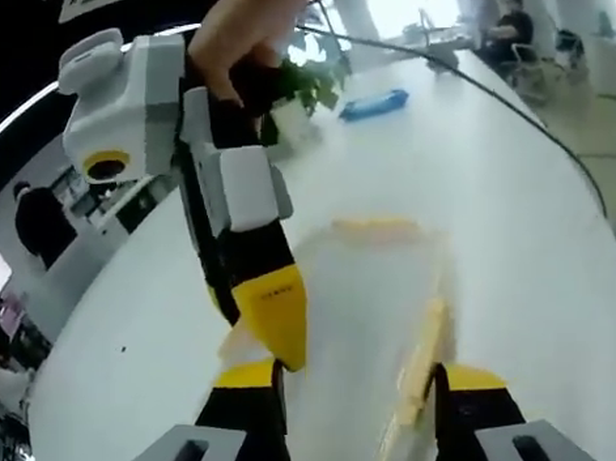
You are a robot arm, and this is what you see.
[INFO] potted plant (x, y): <308, 73>
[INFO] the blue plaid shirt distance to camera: no blue plaid shirt in view
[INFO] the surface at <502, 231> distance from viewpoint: 8.0 in
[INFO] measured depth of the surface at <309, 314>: 9.5 in
